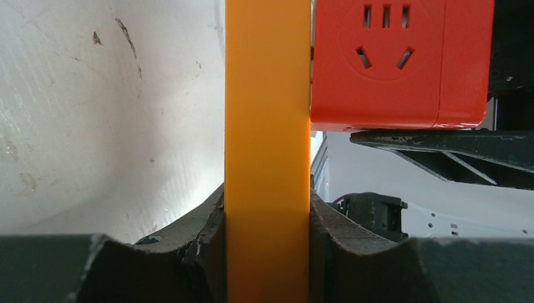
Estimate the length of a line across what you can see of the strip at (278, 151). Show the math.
Physical size ≈ 3.1 cm
Endpoints: (225, 151), (309, 151)
Apparent size = 309 - 225 = 84 px
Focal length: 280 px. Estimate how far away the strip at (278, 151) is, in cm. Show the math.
Depth = focal length × physical size / apparent size = 280 × 3.1 / 84 = 10.3 cm
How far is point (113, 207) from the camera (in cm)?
13.8
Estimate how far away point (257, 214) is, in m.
0.101
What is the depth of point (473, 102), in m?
0.098
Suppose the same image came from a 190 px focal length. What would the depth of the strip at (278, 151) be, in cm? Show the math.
Depth = focal length × physical size / apparent size = 190 × 3.1 / 84 = 7.0 cm
